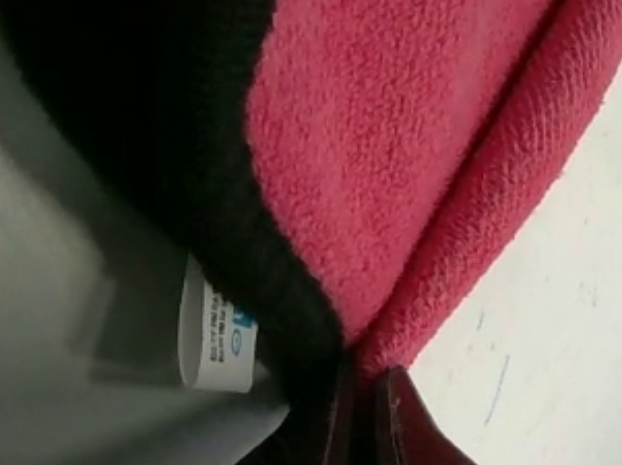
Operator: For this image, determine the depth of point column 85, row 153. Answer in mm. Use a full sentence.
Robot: Looking through the camera, point column 85, row 153 is about 96 mm away.
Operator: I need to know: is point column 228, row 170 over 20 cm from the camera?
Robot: No
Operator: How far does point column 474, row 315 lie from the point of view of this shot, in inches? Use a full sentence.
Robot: The range from the camera to point column 474, row 315 is 8.5 in.
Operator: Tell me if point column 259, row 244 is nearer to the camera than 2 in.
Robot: No
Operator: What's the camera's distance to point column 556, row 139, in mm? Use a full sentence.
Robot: Point column 556, row 139 appears at a camera distance of 155 mm.
